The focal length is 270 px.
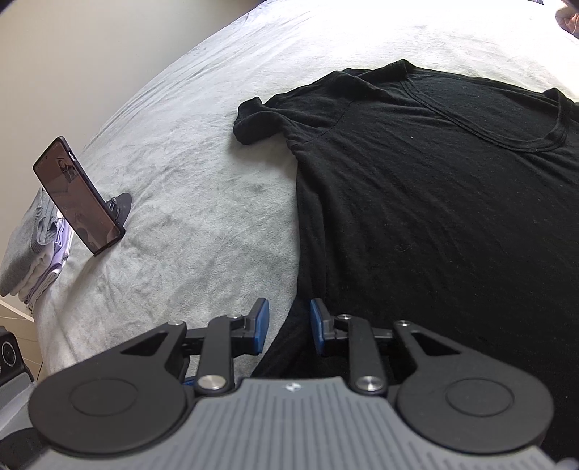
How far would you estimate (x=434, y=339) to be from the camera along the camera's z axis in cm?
7.4

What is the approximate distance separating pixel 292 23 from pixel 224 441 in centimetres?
88.1

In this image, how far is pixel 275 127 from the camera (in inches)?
10.66

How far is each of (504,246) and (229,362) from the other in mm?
171

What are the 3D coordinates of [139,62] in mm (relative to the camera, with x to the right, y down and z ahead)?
(-931, -1092, 1189)

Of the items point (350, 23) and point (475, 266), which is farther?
point (350, 23)

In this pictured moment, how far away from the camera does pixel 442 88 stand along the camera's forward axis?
227 mm

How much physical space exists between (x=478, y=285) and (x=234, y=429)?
5.96 inches

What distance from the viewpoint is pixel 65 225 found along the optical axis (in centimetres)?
37.5

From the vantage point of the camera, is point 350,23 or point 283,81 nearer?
point 283,81

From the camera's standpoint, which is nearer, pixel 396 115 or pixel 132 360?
pixel 132 360

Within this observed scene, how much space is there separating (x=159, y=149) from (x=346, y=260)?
1.221 ft

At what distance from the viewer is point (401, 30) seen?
36.1cm

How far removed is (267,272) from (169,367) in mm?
129

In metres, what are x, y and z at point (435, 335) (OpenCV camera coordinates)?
(0.049, 0.032, 0.077)

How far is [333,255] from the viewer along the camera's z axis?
7.00 inches

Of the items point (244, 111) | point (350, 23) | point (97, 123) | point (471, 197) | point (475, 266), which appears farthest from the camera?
point (97, 123)

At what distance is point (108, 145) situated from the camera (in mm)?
578

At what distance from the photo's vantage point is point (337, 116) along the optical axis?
254mm

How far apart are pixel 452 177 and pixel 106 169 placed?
1.990 ft

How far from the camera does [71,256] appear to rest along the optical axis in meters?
0.343

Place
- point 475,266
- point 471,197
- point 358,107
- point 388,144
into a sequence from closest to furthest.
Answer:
1. point 475,266
2. point 471,197
3. point 388,144
4. point 358,107

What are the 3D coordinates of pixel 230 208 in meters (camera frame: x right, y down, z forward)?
(-0.056, -0.029, 0.243)
